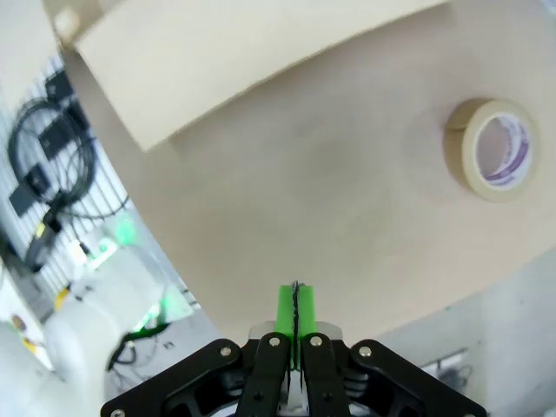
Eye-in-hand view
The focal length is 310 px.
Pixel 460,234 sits 345 mm from the camera.
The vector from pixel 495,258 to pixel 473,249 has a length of 45 mm.
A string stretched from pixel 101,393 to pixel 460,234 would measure 532 mm.
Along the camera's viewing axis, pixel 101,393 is 348 mm out.
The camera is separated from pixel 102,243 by 535 mm.
